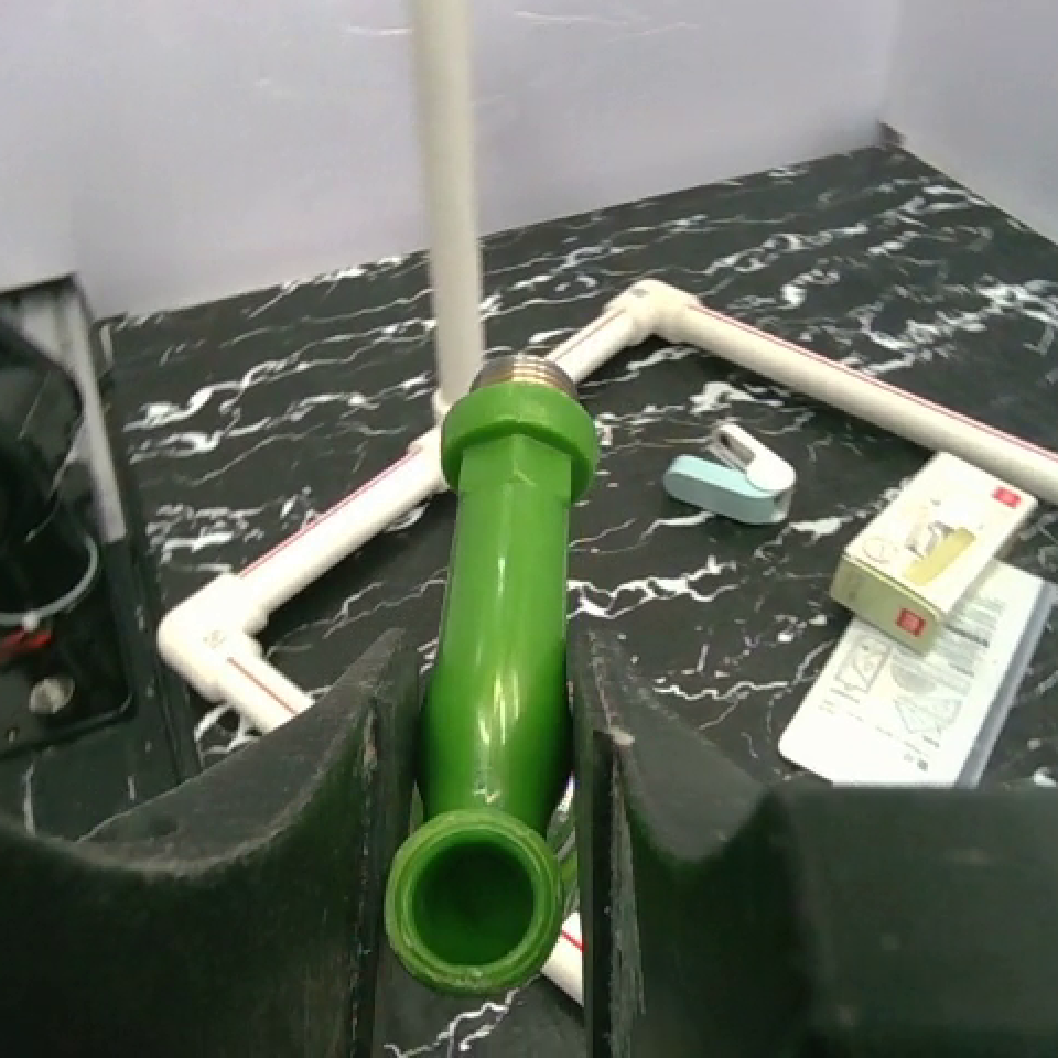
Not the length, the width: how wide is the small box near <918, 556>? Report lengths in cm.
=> Just about 5.4 centimeters.
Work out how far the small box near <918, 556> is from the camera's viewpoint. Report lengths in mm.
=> Roughly 455 millimeters.
